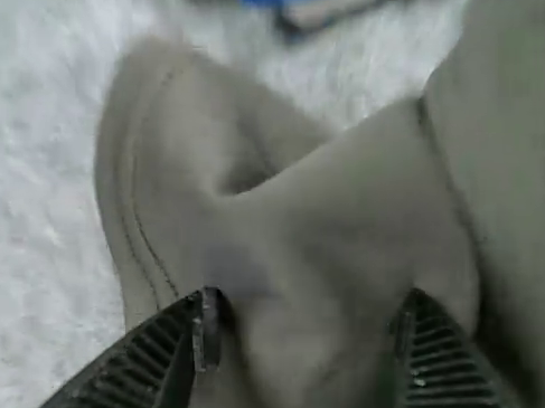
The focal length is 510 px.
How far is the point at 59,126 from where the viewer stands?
0.148m

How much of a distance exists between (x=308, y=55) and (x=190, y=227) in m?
0.061

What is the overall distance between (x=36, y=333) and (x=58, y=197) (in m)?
0.039

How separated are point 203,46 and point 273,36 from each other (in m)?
0.021

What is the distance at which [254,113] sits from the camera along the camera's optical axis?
0.141 meters

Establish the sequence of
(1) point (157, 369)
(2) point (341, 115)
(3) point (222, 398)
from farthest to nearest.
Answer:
(2) point (341, 115) → (3) point (222, 398) → (1) point (157, 369)

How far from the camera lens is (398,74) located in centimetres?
15.0

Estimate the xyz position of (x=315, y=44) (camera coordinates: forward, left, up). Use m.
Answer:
(0.151, -0.012, 0.046)

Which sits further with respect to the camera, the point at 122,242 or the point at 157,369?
the point at 122,242

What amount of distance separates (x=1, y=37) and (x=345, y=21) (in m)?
0.103

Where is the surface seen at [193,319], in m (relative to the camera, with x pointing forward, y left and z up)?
(0.117, 0.018, -0.027)

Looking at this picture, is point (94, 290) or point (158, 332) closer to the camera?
point (158, 332)

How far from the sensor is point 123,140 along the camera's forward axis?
14.1cm

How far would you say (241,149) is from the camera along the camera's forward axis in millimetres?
136

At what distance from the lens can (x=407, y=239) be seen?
0.133 m

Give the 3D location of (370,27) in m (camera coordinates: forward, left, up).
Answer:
(0.152, -0.028, 0.051)

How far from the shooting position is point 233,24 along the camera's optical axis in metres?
0.151

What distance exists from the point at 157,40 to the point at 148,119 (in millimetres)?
26

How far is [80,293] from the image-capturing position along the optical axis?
141mm

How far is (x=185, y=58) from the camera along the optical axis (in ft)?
0.481

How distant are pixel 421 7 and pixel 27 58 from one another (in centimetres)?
11.7

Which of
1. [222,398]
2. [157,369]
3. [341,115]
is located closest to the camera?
[157,369]
